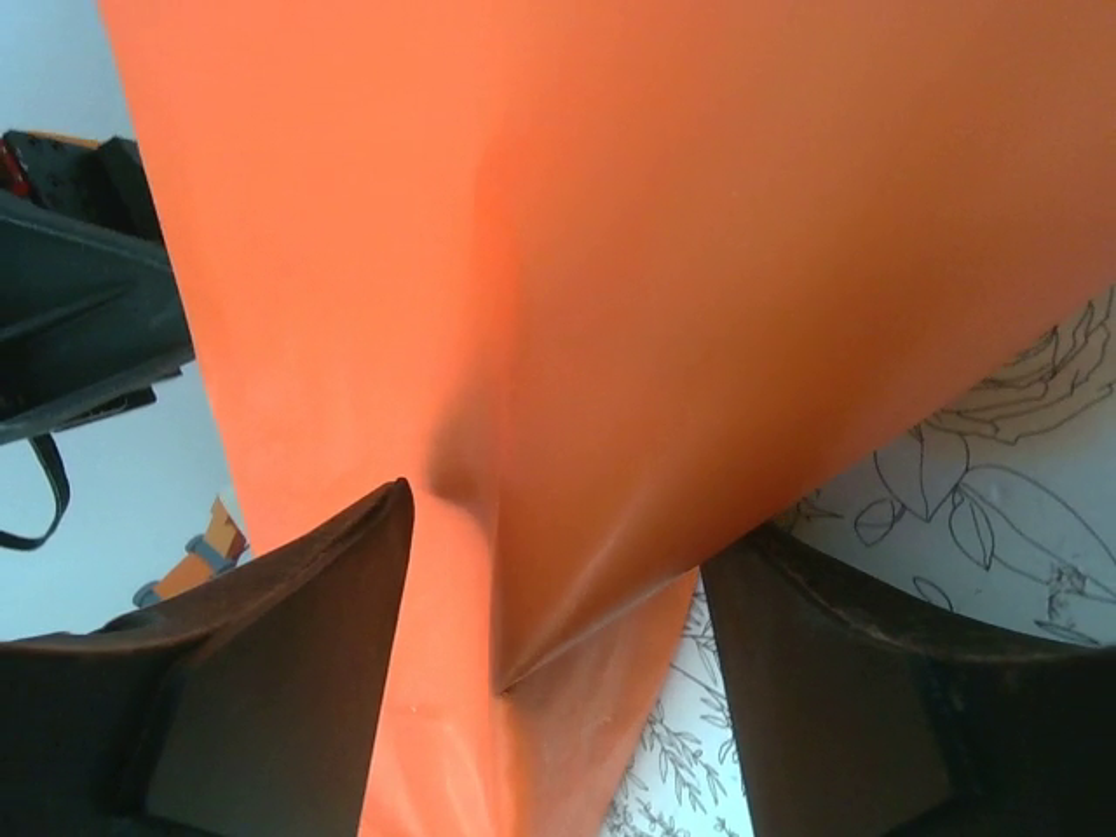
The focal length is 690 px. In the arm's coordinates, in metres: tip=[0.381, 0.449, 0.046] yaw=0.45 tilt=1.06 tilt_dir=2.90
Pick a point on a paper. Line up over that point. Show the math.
Paper: at (663, 262)
Spot straight below the gripper: (553, 503)
Error right in the image ~ 0.041 m
Error up in the image ~ 0.053 m
Image right, in the arm's axes = (cos(yaw), sin(yaw)) = (cos(0.45), sin(0.45)) = (0.900, 0.435)
Image up, in the arm's axes = (-sin(yaw), cos(yaw)) = (-0.435, 0.900)
Move = error right * image right + error up * image up = 0.041 * (0.900, 0.435) + 0.053 * (-0.435, 0.900) = (0.014, 0.066) m
Goal = tip + move = (0.381, 0.449) + (0.014, 0.066) = (0.395, 0.515) m
Distance to move = sqrt(0.014**2 + 0.066**2) = 0.067 m
Lined up before moving (within 0.02 m)? 0.067 >= 0.02, so no
